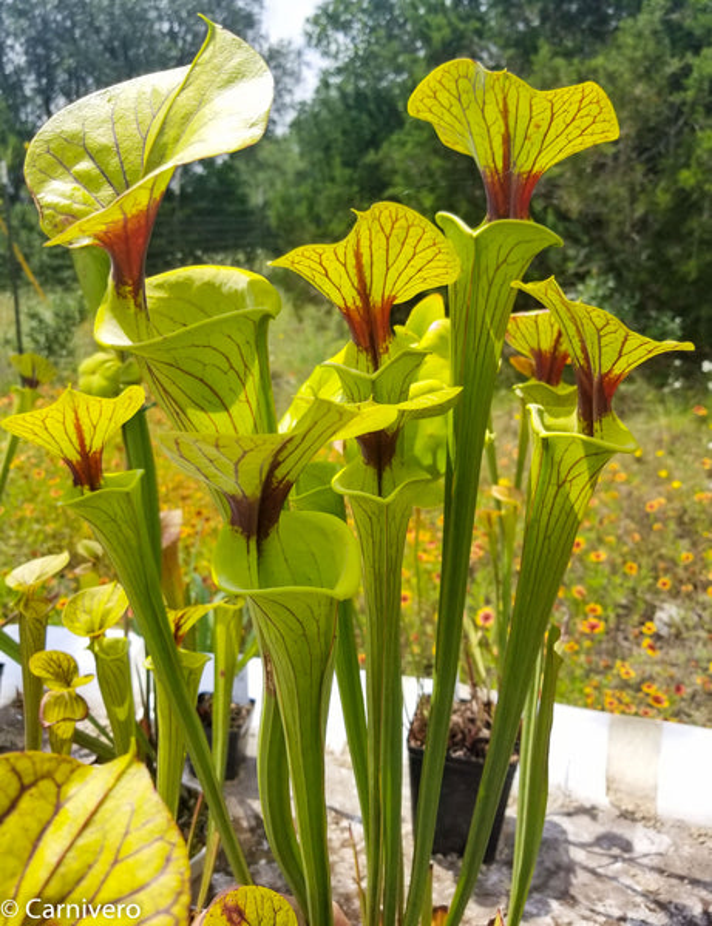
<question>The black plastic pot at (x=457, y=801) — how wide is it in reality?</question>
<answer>89 mm</answer>
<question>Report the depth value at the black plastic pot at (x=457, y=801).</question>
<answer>893 mm</answer>
